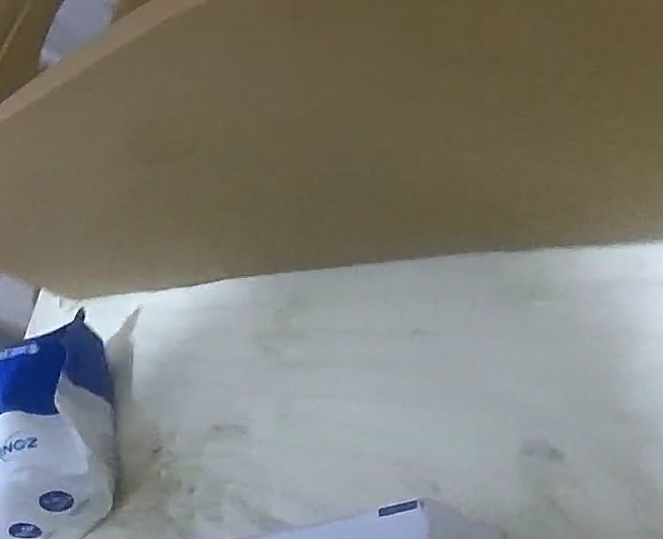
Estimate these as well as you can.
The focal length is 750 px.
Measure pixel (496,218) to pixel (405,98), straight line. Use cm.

The distance is about 5.9 cm.

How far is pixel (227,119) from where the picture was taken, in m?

It's about 0.191 m away.

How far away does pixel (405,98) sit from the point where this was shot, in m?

0.167 m or so.

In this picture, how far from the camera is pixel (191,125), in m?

Close to 0.199 m.

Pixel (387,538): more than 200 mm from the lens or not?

no

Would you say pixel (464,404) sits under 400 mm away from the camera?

yes

